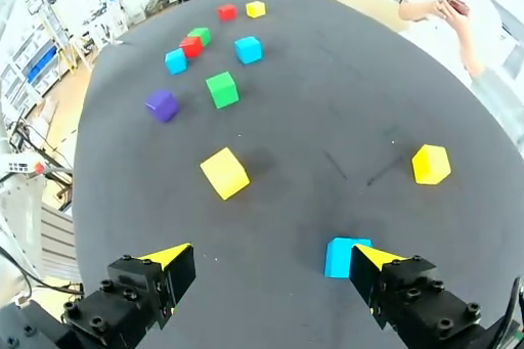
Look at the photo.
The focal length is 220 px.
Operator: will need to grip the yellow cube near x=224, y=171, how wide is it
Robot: about 3.0 cm
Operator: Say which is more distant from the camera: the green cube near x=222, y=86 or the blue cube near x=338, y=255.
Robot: the green cube
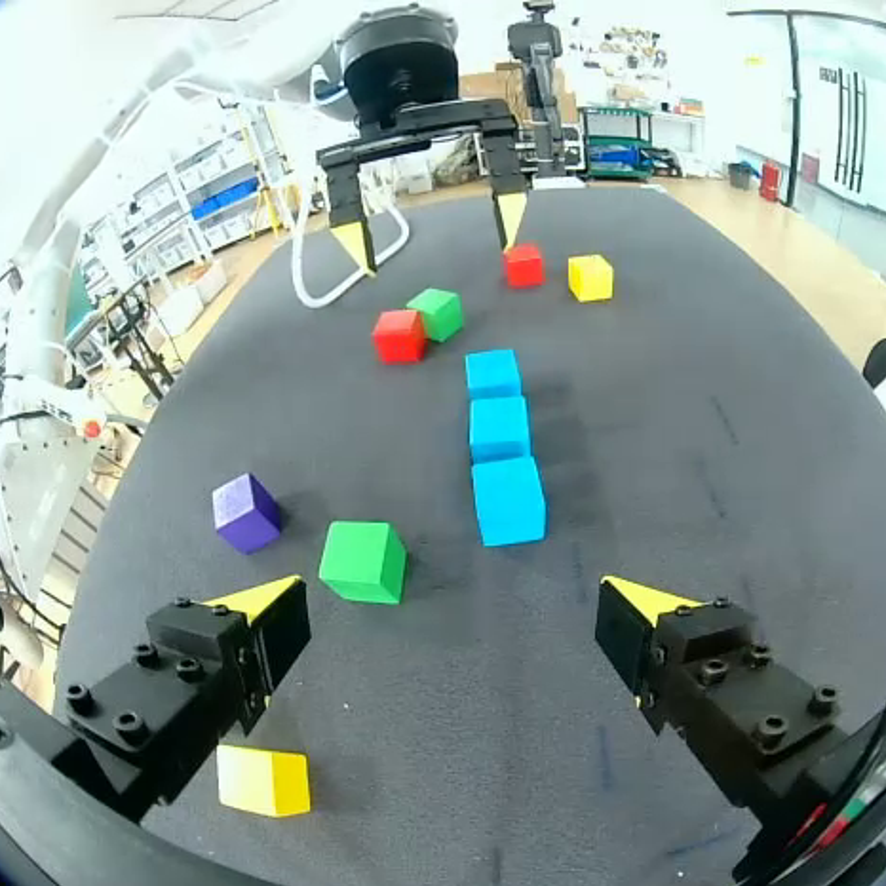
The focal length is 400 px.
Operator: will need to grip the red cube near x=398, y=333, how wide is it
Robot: about 3.9 cm
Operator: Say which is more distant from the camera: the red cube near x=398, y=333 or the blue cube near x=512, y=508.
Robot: the red cube
